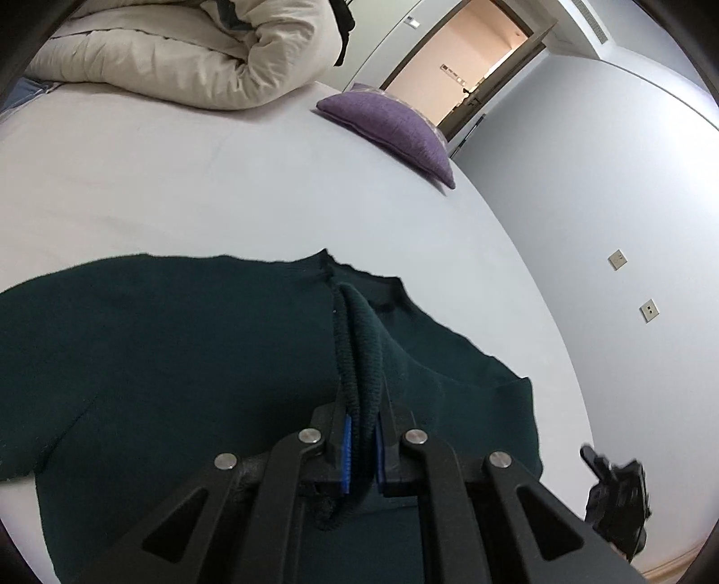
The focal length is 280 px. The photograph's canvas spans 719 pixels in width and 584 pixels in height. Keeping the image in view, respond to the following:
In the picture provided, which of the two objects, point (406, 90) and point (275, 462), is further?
point (406, 90)

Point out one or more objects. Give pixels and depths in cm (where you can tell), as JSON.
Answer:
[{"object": "grey wall", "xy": [607, 202]}, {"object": "purple cushion", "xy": [391, 126], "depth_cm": 55.8}, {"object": "rolled cream duvet", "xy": [193, 54]}, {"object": "white bed sheet", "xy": [180, 180], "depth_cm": 21.9}, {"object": "open doorway", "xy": [468, 63]}, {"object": "dark green knit sweater", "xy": [180, 360], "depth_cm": 14.6}]

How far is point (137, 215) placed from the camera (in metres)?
0.172

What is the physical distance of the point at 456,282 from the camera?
41.2 cm

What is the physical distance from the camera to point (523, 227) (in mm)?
1388

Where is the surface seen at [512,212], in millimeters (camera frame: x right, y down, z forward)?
(965, -620, 1473)

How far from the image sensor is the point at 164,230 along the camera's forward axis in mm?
184

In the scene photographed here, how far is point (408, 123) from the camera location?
0.566 m

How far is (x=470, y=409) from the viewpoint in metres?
0.261

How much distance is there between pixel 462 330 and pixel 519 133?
204.5 cm

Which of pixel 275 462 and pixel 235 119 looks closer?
pixel 275 462

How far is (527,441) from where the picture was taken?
0.889ft

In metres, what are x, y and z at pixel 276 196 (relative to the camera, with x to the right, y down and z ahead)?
(-0.100, -0.133, 0.290)

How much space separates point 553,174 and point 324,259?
1.746m

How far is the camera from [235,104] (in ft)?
1.043

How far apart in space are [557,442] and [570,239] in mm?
1274

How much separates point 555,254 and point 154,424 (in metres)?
1.639

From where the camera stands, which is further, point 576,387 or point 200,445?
point 576,387
